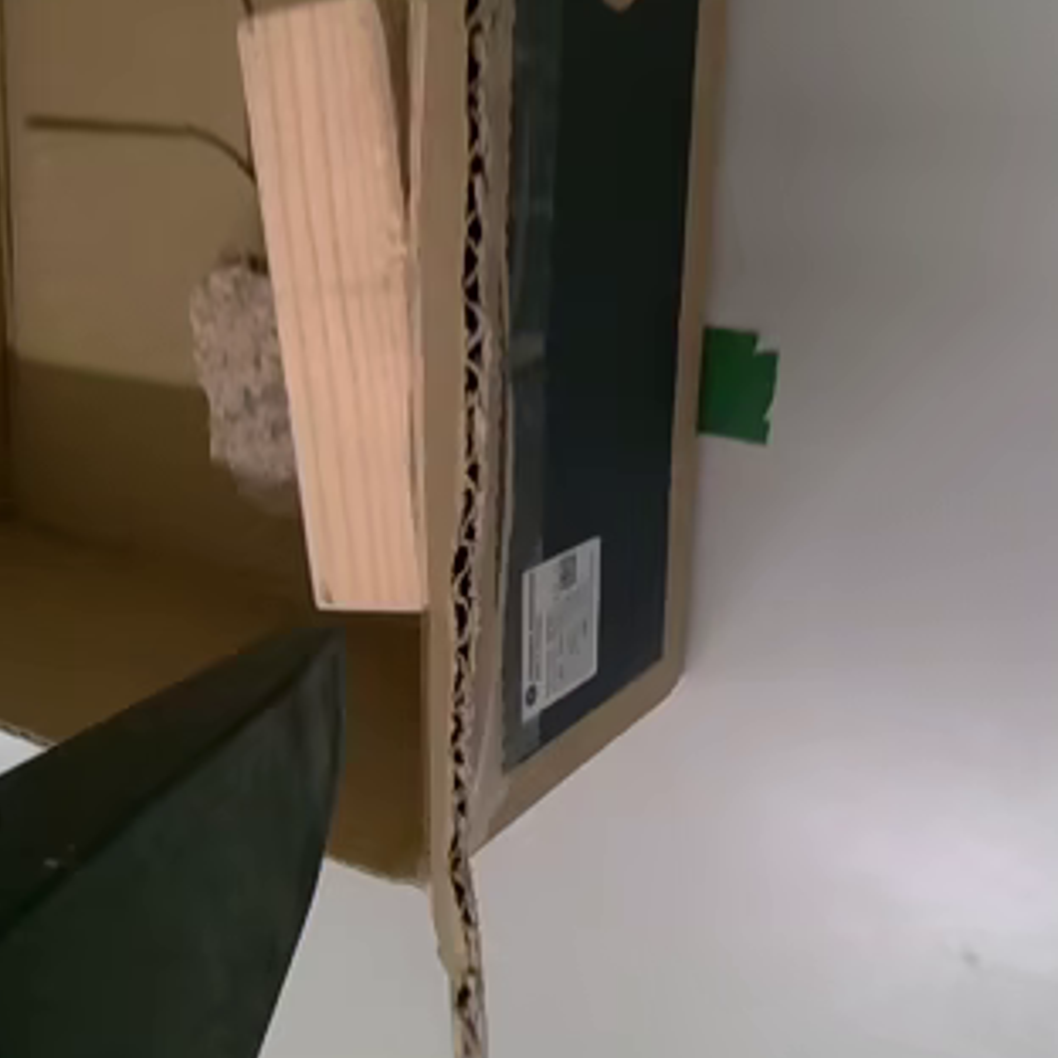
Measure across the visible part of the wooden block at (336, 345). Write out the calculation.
Physical size ~ 12.4 cm
Opposite edges: (320, 3), (350, 609)
Size in pixels = sqrt((350 - 320)**2 + (609 - 3)**2) = 607 px
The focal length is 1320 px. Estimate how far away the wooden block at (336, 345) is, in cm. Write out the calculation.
Depth = focal length * physical size / size in pixels = 1320 * 12.4 / 607 = 27.0 cm
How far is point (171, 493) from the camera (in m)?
0.390
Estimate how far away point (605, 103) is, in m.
0.248
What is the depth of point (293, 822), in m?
0.094
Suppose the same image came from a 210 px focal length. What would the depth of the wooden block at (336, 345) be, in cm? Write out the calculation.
Depth = focal length * physical size / size in pixels = 210 * 12.4 / 607 = 4.3 cm
